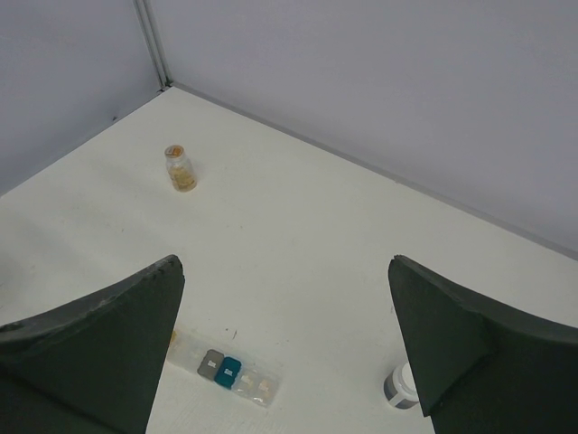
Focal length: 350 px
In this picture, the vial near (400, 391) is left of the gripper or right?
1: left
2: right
2

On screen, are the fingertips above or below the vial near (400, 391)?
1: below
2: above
2

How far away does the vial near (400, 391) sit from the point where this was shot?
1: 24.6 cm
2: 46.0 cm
2

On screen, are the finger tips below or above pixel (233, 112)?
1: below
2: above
1

